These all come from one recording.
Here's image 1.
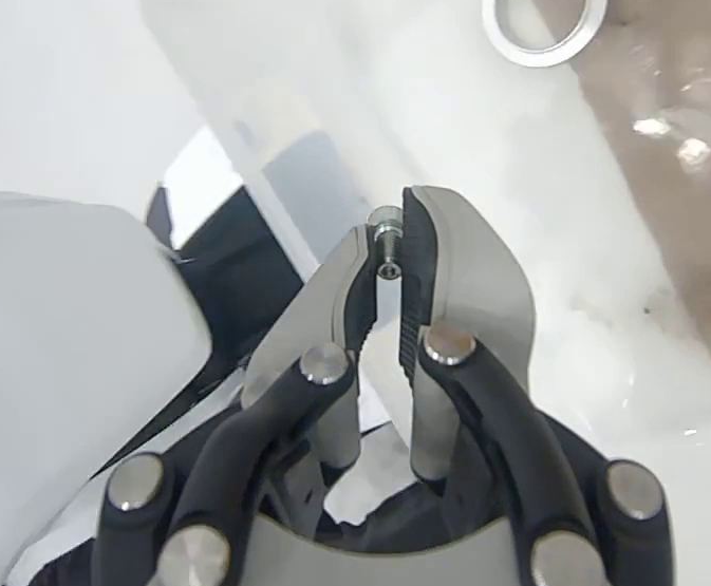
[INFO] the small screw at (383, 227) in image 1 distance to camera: 12.4 cm
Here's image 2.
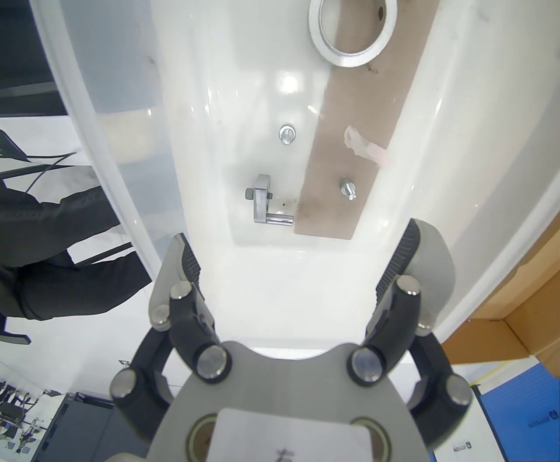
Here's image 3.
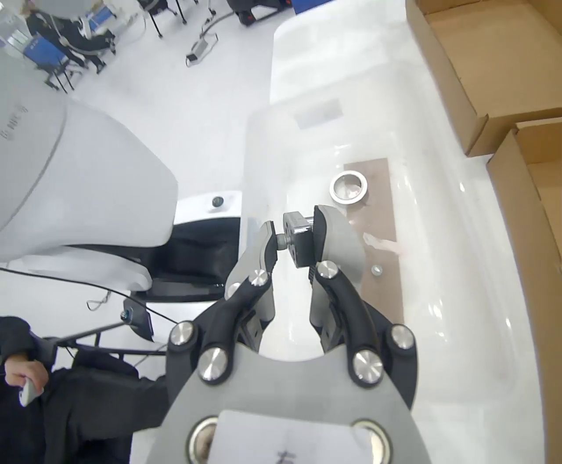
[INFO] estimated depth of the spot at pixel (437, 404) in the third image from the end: 9.1 cm
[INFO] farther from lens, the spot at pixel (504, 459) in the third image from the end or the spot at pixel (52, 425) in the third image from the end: the spot at pixel (52, 425) in the third image from the end
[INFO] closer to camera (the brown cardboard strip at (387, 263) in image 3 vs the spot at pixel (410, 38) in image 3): the brown cardboard strip at (387, 263) in image 3
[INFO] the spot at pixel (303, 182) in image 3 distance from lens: 31.8 cm
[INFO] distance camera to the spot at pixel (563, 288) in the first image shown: 23.4 cm
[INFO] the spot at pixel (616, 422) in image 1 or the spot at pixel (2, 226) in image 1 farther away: the spot at pixel (2, 226) in image 1
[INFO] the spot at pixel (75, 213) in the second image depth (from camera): 55.3 cm
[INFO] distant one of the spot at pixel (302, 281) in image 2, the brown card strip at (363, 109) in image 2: the spot at pixel (302, 281) in image 2
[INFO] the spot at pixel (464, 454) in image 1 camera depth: 8.9 cm
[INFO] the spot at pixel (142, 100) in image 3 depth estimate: 201.7 cm
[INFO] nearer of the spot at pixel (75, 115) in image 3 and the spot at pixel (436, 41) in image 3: the spot at pixel (75, 115) in image 3
